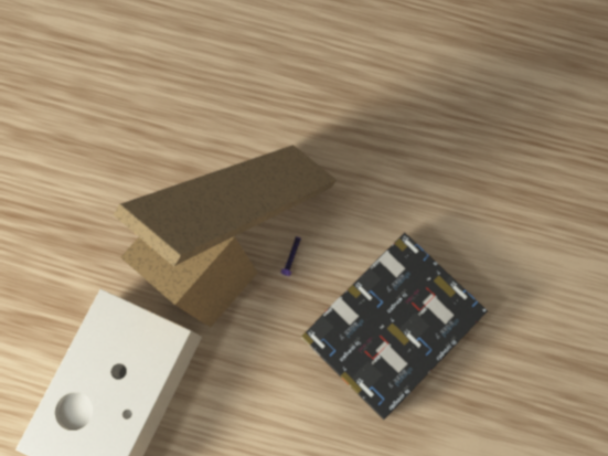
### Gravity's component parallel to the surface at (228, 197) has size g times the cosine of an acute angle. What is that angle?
34°

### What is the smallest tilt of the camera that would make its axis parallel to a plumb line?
14°

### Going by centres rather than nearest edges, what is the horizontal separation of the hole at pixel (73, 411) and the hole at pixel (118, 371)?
5cm

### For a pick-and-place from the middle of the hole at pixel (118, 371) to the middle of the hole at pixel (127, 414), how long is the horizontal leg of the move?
3cm

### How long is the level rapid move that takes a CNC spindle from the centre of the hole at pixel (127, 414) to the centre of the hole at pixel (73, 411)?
4cm

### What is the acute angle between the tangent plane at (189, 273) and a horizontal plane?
0°

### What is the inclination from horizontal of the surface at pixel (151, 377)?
0°

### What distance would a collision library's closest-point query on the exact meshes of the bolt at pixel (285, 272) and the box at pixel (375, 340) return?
5cm

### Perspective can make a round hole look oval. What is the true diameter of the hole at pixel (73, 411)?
3cm

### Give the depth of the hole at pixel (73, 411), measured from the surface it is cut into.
1cm

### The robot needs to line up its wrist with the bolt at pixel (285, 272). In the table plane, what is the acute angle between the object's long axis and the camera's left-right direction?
71°

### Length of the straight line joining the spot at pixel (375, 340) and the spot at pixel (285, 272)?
10cm

